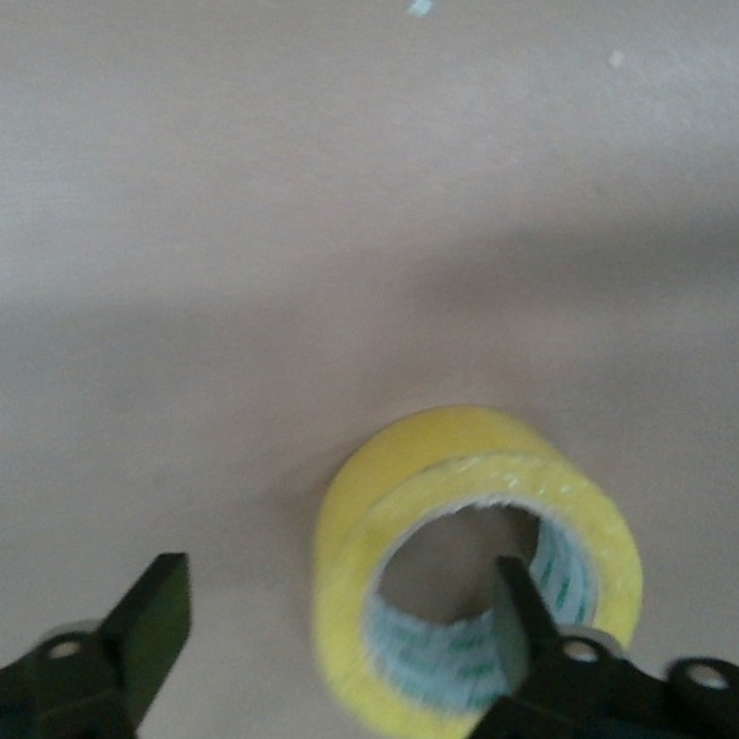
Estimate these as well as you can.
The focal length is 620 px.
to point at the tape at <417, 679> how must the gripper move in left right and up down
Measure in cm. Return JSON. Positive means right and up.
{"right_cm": 2.3, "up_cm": -4.8}
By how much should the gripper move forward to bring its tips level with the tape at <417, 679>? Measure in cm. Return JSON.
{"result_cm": 4.1}
